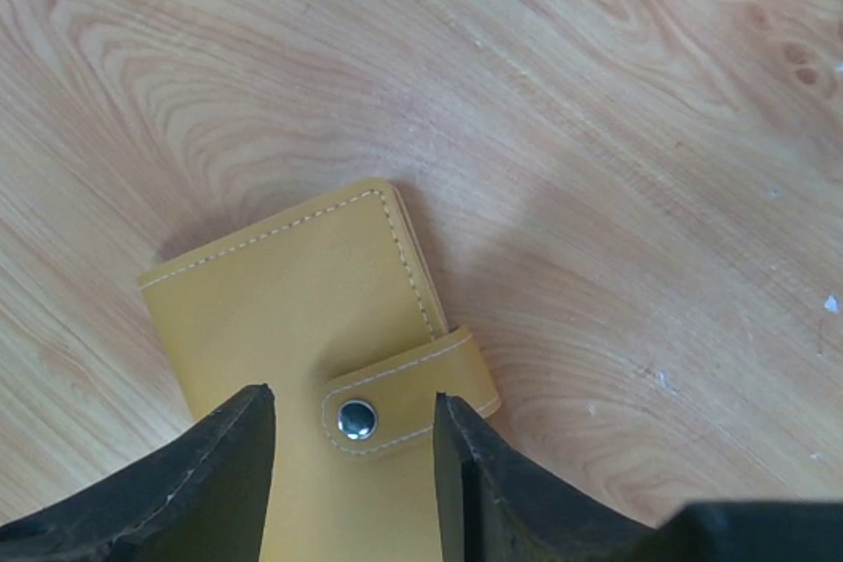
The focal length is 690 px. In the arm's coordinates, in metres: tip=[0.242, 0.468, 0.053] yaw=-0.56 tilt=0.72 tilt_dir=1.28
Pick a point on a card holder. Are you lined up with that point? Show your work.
Card holder: at (297, 308)
Going straight down, the gripper lands at: (367, 387)
Gap right in the picture ≈ -0.019 m
Gap up in the picture ≈ 0.017 m
Picture right, in the arm's axes = (cos(yaw), sin(yaw)) = (cos(-0.56), sin(-0.56)) = (0.847, -0.531)
Picture up, in the arm's axes = (-sin(yaw), cos(yaw)) = (0.531, 0.847)
Move = gap right · picture right + gap up · picture up = -0.019 · (0.847, -0.531) + 0.017 · (0.531, 0.847) = (-0.007, 0.024) m
Target = tip + move = (0.242, 0.468) + (-0.007, 0.024) = (0.235, 0.492) m
Length of the move = √((-0.007)² + 0.024²) = 0.025 m
Lined up (within 0.02 m)? 0.025 ≥ 0.02, so no
